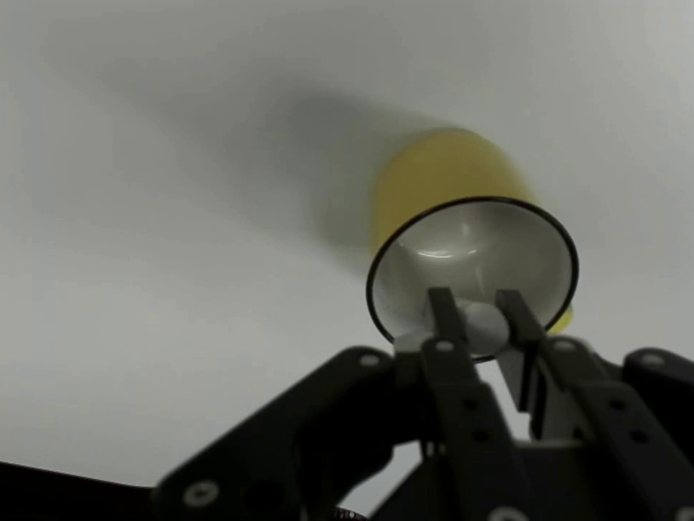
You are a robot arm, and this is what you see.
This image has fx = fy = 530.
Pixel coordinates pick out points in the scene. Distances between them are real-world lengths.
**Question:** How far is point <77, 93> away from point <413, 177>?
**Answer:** The distance is about 17.4 centimeters.

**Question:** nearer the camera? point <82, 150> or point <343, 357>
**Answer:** It looks like point <343, 357> is nearer.

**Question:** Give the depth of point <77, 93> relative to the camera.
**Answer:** 27.5 centimeters.

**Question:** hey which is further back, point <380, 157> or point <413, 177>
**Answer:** Point <380, 157>, by depth.

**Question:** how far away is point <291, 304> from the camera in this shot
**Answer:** About 35.7 centimeters from the camera.

